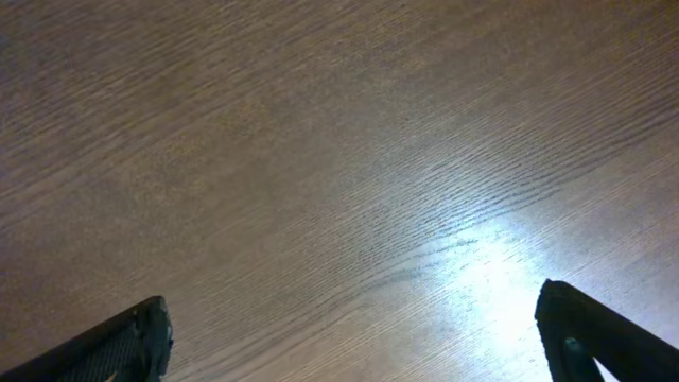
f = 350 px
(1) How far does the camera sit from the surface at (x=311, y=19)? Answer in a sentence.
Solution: In camera coordinates, the surface at (x=311, y=19) has a depth of 8.0 inches.
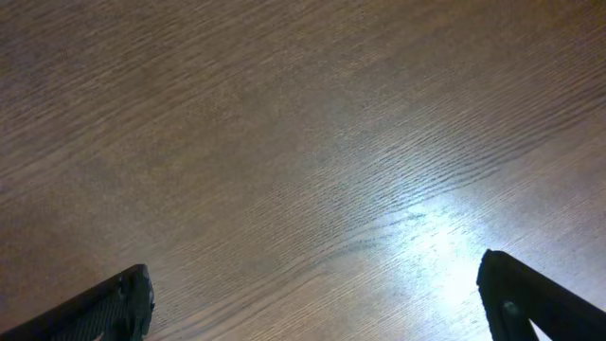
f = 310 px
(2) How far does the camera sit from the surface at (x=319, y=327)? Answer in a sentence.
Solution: In camera coordinates, the surface at (x=319, y=327) has a depth of 10.4 inches.
